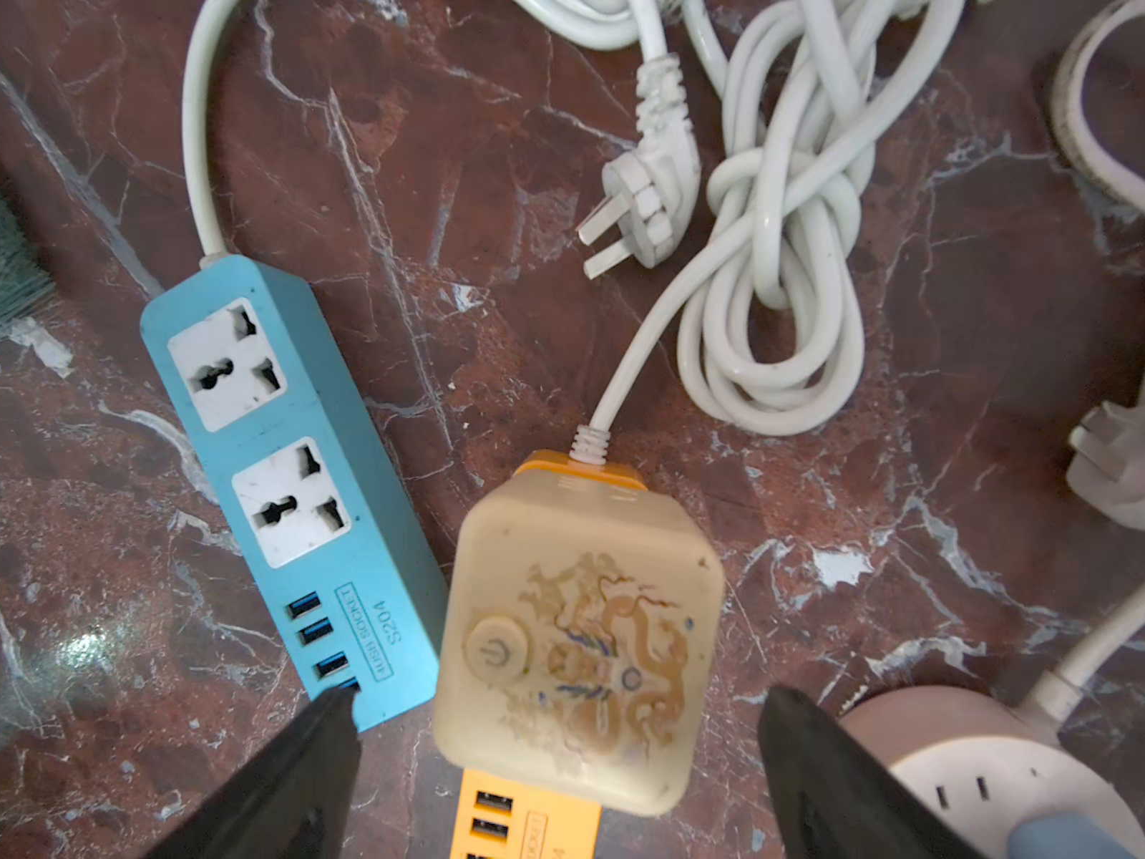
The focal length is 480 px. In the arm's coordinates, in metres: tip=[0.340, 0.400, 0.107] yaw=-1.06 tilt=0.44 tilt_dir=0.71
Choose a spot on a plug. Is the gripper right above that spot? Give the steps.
Plug: pixel (580, 654)
Where the gripper would land: (563, 696)
Error right in the image ~ 0.003 m
Error up in the image ~ 0.009 m
Image right, in the arm's axes = (cos(yaw), sin(yaw)) = (cos(-1.06), sin(-1.06)) = (0.489, -0.872)
Image up, in the arm's axes = (-sin(yaw), cos(yaw)) = (0.872, 0.489)
Move = error right * image right + error up * image up = 0.003 * (0.489, -0.872) + 0.009 * (0.872, 0.489) = (0.009, 0.002) m
New position = tip + move = (0.340, 0.400) + (0.009, 0.002) = (0.349, 0.402) m
Distance to move = sqrt(0.009**2 + 0.002**2) = 0.009 m
Lined up (within 0.02 m)? 0.009 < 0.02, so yes
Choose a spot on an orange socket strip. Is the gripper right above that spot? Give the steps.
Orange socket strip: pixel (527, 817)
Where the gripper would land: (563, 696)
Error right in the image ~ -0.018 m
Error up in the image ~ -0.076 m
Image right, in the arm's axes = (cos(yaw), sin(yaw)) = (cos(-1.06), sin(-1.06)) = (0.489, -0.872)
Image up, in the arm's axes = (-sin(yaw), cos(yaw)) = (0.872, 0.489)
Move = error right * image right + error up * image up = -0.018 * (0.489, -0.872) + (-0.076) * (0.872, 0.489) = (-0.075, -0.021) m
New position = tip + move = (0.340, 0.400) + (-0.075, -0.021) = (0.265, 0.379) m
Distance to move = sqrt((-0.075)**2 + (-0.021)**2) = 0.078 m
Lined up (within 0.02 m)? 0.078 >= 0.02, so no
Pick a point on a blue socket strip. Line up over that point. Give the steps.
Blue socket strip: pixel (288, 475)
Where the gripper would land: (563, 696)
Error right in the image ~ -0.101 m
Error up in the image ~ 0.034 m
Image right, in the arm's axes = (cos(yaw), sin(yaw)) = (cos(-1.06), sin(-1.06)) = (0.489, -0.872)
Image up, in the arm's axes = (-sin(yaw), cos(yaw)) = (0.872, 0.489)
Move = error right * image right + error up * image up = -0.101 * (0.489, -0.872) + 0.034 * (0.872, 0.489) = (-0.020, 0.105) m
New position = tip + move = (0.340, 0.400) + (-0.020, 0.105) = (0.320, 0.505) m
Distance to move = sqrt((-0.020)**2 + 0.105**2) = 0.107 m
Lined up to begin with (within 0.02 m)? 0.107 >= 0.02, so no
